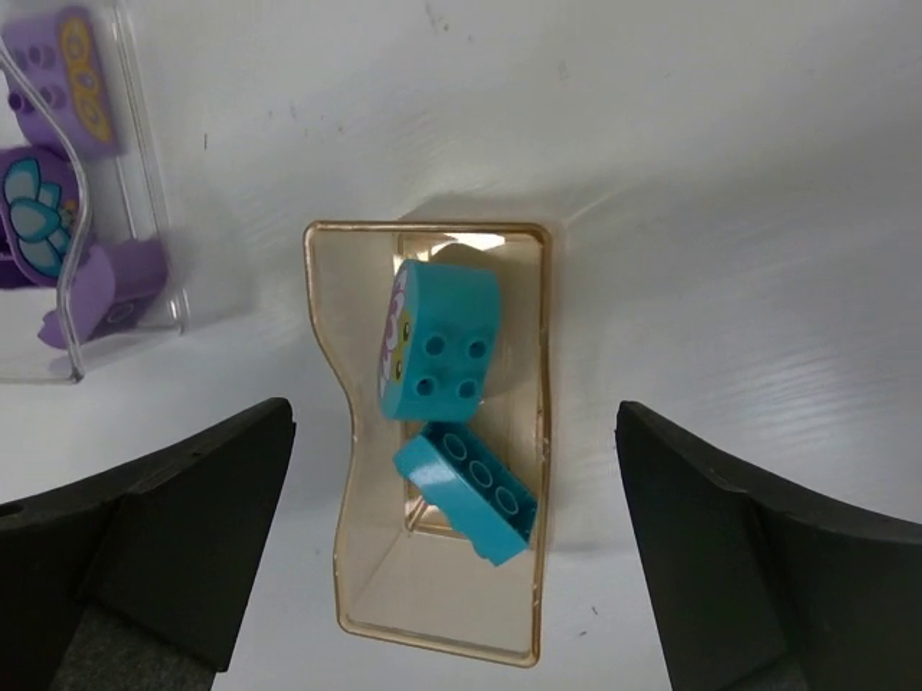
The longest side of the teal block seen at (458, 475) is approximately 6 centimeters.
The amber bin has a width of 9 centimeters.
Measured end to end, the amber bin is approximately 17 centimeters.
